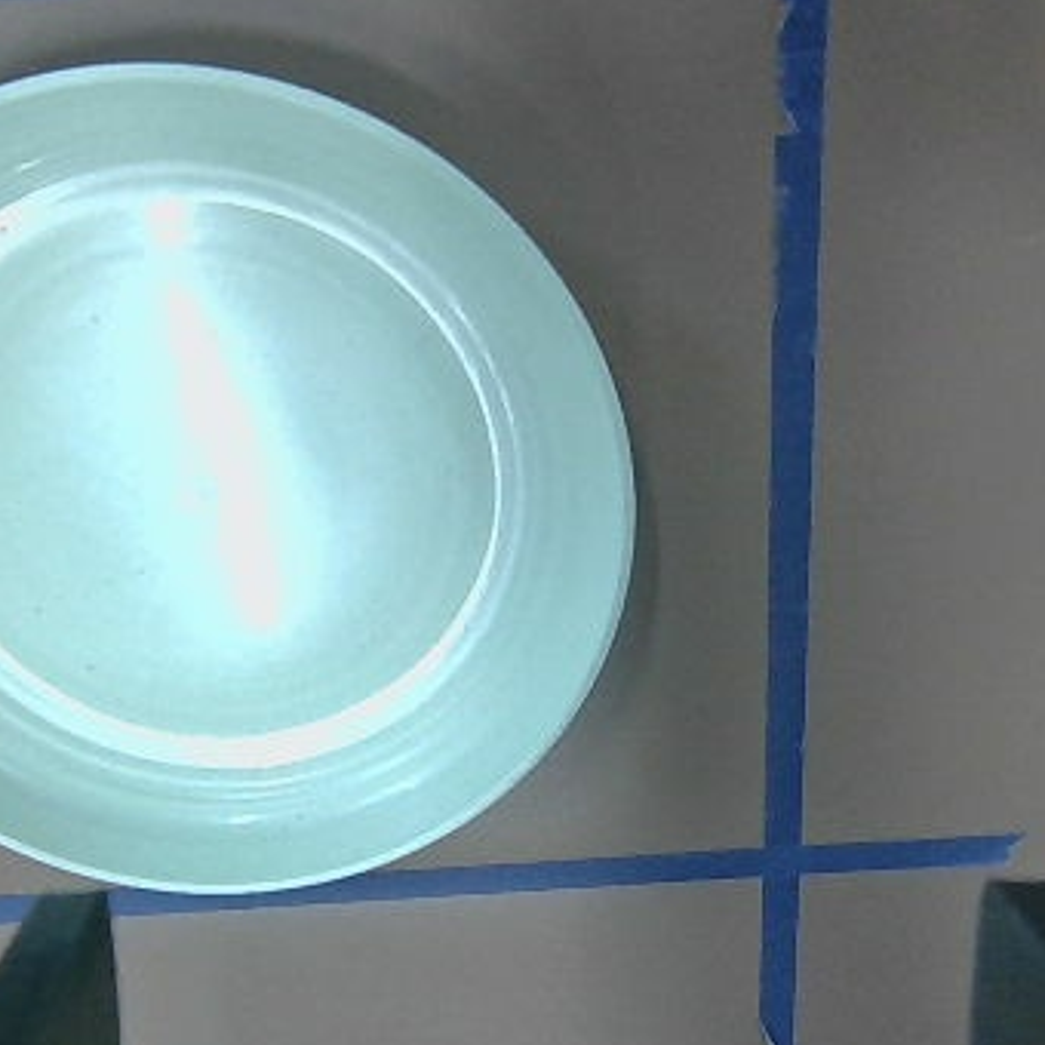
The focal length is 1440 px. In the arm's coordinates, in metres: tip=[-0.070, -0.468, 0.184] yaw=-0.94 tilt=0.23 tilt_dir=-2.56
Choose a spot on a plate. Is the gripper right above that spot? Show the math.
Plate: pixel (185, 481)
Spot straight below the gripper: (513, 411)
Error right in the image: about -0.075 m
Error up in the image: about -0.018 m
Image right, in the arm's axes = (cos(yaw), sin(yaw)) = (cos(-0.94), sin(-0.94)) = (0.590, -0.808)
Image up, in the arm's axes = (-sin(yaw), cos(yaw)) = (0.808, 0.590)
Move = error right * image right + error up * image up = -0.075 * (0.590, -0.808) + (-0.018) * (0.808, 0.590) = (-0.059, 0.050) m
New position = tip + move = (-0.070, -0.468) + (-0.059, 0.050) = (-0.129, -0.418) m
Length of the move = sqrt((-0.059)^2 + 0.050^2) = 0.077 m
Lined up (within 0.02 m)? 0.077 >= 0.02, so no
